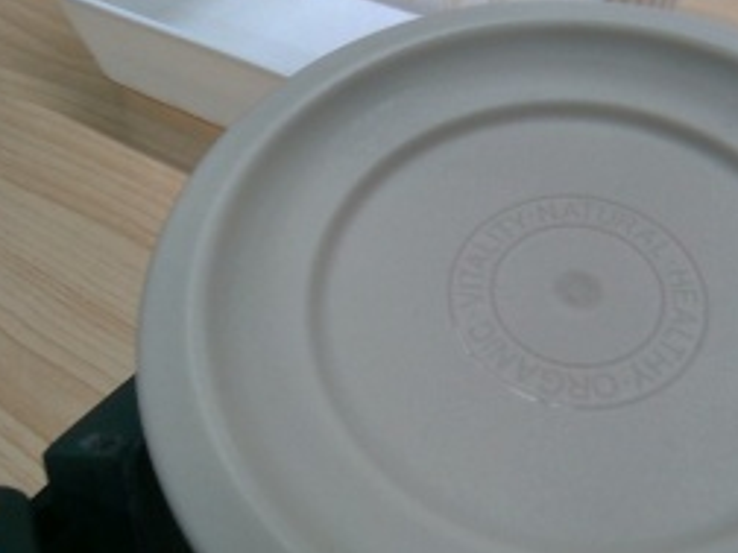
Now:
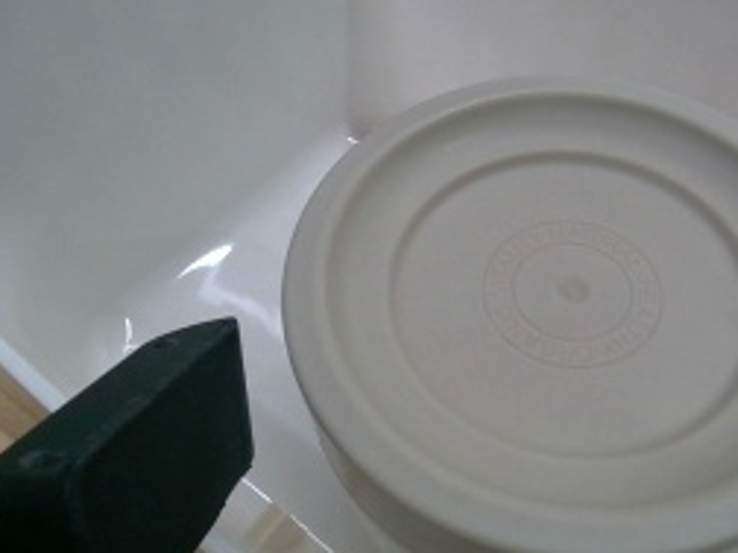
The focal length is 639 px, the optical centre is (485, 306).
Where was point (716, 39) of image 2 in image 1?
out of view
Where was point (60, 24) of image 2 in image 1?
out of view
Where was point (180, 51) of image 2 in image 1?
out of view
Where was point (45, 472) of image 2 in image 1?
on the gripper
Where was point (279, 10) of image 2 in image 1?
out of view
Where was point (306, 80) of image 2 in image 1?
out of view
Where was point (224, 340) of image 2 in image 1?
on the gripper
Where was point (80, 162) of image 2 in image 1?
out of view
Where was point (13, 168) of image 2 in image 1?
out of view
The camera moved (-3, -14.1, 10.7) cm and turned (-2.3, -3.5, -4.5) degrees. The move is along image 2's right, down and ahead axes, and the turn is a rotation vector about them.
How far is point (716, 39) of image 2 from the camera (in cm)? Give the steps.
Match in image 1: out of view, so can't triangulate
Estimated depth ≈ 14.1 cm
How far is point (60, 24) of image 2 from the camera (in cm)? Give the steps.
Match in image 1: out of view, so can't triangulate
Estimated depth ≈ 13.5 cm
